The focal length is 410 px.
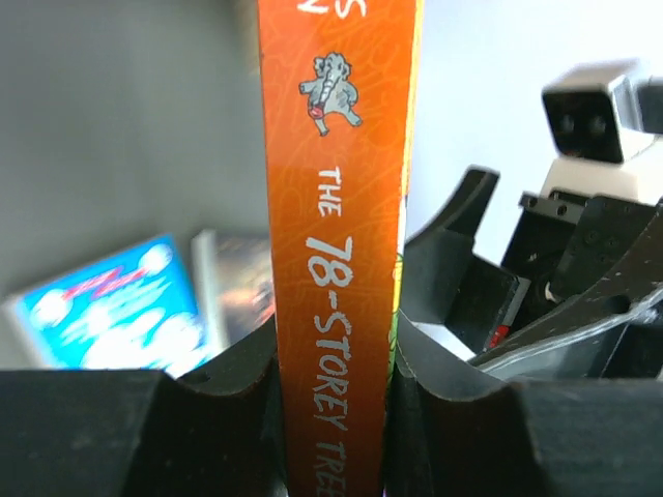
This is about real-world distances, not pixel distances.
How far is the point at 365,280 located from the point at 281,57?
4.0 centimetres

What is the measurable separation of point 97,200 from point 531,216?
35.0cm

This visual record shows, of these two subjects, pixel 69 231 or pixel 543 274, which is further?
pixel 69 231

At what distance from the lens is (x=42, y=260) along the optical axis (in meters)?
0.325

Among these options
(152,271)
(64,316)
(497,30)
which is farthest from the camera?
(497,30)

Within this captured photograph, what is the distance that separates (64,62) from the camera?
0.342 m

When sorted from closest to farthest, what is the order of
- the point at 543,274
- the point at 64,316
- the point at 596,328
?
the point at 596,328, the point at 543,274, the point at 64,316

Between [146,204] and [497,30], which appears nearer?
[146,204]

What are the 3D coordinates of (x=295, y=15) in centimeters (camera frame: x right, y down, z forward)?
(-0.6, -3.5, 6.0)

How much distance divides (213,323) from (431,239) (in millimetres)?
261

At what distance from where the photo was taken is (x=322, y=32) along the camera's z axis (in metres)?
0.060

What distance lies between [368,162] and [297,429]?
6.2 centimetres

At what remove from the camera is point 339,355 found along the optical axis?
0.081 meters

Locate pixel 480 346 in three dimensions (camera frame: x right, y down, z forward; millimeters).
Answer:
(80, 54, 225)

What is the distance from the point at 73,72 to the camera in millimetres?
346

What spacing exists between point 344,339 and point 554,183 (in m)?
0.206

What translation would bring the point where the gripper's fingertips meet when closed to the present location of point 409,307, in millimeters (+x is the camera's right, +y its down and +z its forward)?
(41, 14, 86)

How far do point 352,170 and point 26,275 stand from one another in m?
0.354

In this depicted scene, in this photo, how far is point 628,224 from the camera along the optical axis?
0.590 ft

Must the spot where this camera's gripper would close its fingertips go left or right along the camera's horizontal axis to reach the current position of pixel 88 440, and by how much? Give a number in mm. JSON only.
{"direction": "left", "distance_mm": 21}

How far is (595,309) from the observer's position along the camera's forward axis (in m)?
0.146

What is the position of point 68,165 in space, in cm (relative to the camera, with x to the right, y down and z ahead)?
(-22.8, -7.2, 34.1)

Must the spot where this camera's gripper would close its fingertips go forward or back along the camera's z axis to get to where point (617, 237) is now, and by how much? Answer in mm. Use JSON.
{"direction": "forward", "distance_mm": 33}

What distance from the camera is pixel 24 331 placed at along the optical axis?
0.314 meters

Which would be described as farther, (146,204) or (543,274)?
(146,204)

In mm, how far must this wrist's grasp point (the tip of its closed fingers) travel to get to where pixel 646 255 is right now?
119

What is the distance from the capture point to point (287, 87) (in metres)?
0.064
